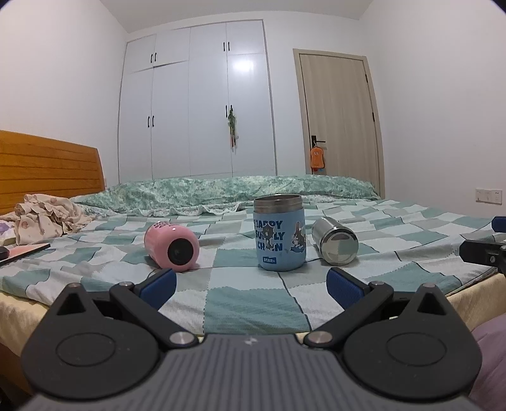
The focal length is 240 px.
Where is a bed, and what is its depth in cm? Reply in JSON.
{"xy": [240, 300], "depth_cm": 26.0}
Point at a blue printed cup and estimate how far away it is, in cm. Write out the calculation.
Position in the image: (280, 233)
Edges: (255, 234), (305, 231)
Size in the image = sqrt((305 - 255)**2 + (234 - 231)**2) = 50 px
True size ~ 7.9 cm
Distance from the camera = focal length * true size / size in the image = 240 * 7.9 / 50 = 37.9 cm
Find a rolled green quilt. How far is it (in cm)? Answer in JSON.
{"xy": [221, 192], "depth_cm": 122.9}
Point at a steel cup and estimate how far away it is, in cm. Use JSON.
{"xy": [335, 241], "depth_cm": 35.6}
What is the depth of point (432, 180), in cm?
159.6
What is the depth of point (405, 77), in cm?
166.5
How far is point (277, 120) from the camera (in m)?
2.32
